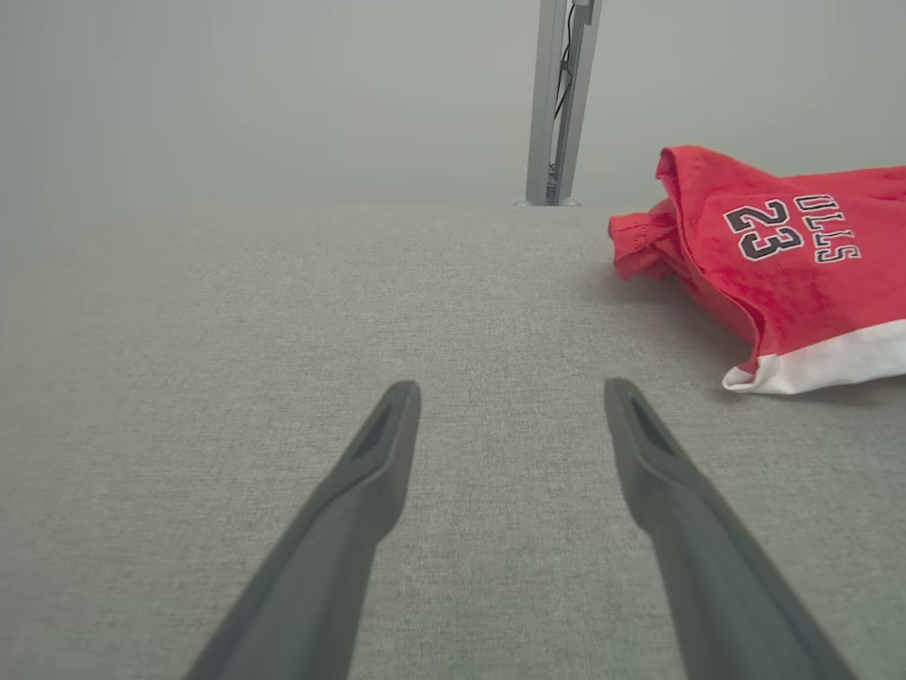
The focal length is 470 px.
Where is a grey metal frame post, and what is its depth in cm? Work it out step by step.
Location: (547, 180)
Endpoints: (533, 97), (584, 105)
Span in pixels = sqrt((584 - 533)^2 + (105 - 97)^2) = 52 px
Real span: about 7.2 cm
Depth = focal length * real span / span in pixels = 470 * 7.2 / 52 = 65.1 cm
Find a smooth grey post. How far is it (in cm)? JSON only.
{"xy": [547, 64], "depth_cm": 59.5}
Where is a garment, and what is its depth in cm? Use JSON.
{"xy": [880, 275], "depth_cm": 22.6}
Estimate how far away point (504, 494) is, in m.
0.192
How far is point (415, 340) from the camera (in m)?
0.257
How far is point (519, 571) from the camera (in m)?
0.171
